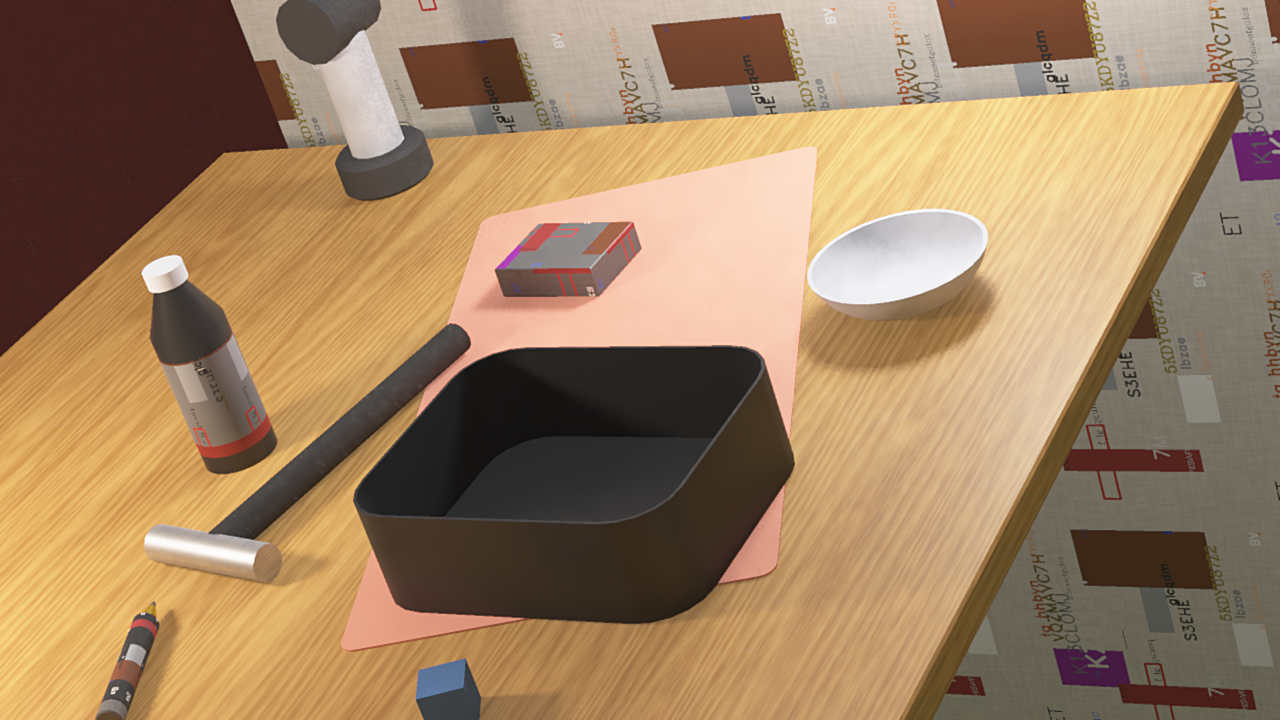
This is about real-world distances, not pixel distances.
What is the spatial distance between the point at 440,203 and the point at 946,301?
582 mm

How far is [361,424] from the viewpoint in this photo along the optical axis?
187.0 centimetres

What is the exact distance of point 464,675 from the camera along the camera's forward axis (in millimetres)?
1536

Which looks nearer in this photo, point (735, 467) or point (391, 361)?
point (735, 467)

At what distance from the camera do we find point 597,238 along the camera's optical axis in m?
2.008

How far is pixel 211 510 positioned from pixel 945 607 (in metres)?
0.606

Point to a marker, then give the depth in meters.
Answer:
(129, 666), 1.681 meters

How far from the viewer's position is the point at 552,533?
61.77 inches

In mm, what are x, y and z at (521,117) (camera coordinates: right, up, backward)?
(-111, 228, -2437)

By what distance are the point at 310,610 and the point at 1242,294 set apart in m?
0.915

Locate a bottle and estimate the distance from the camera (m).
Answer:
[206,371], 1.867 m

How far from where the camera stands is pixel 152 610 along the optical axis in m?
1.742

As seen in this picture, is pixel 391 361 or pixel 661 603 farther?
pixel 391 361

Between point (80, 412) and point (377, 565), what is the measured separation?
1.466 ft

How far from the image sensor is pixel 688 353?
170.9 cm

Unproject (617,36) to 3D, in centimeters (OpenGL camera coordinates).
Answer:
(-2.0, 29.2, -233.8)

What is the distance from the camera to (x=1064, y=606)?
2488 mm

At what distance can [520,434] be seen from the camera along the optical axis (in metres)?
1.808

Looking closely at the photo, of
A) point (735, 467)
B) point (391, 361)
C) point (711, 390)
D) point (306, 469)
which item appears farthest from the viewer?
point (391, 361)
